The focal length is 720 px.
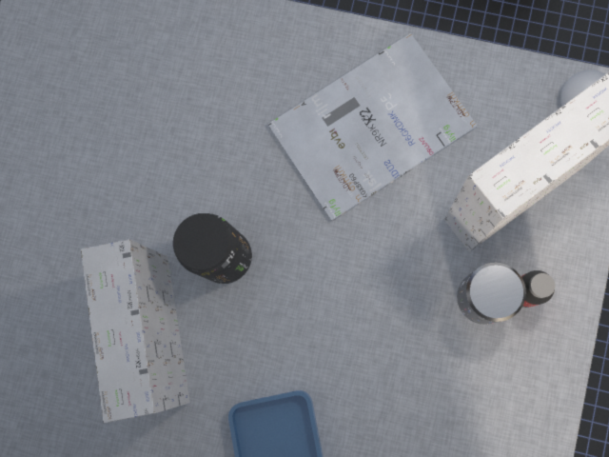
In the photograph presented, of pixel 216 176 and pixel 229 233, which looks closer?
pixel 229 233

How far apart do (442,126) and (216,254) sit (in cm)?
38.2

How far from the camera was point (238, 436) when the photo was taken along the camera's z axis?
3.268ft

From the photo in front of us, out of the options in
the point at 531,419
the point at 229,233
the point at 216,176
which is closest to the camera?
the point at 229,233

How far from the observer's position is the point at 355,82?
3.462ft

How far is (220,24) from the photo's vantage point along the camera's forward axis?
1.10m

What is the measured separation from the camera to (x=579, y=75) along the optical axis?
97.7 centimetres

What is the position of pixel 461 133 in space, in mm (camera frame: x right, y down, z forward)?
(224, -136, 1028)

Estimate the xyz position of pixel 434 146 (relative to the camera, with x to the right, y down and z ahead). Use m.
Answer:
(0.186, -0.118, 1.029)

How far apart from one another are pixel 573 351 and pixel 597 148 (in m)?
0.34

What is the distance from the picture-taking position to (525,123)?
1.03 meters

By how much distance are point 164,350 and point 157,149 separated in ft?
1.02

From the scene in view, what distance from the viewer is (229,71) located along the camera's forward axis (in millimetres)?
1087

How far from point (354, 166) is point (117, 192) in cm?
34.9

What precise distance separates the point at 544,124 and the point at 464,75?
0.32 meters

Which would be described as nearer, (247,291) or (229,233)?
(229,233)

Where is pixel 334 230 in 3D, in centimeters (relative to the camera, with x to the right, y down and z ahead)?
(4.3, 0.3, 103.4)

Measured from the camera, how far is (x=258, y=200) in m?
1.05

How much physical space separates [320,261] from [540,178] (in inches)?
14.59

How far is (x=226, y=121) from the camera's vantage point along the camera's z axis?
1.07m

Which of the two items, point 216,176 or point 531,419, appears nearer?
point 531,419

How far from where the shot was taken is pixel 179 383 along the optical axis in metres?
0.98

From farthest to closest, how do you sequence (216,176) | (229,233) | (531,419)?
(216,176)
(531,419)
(229,233)
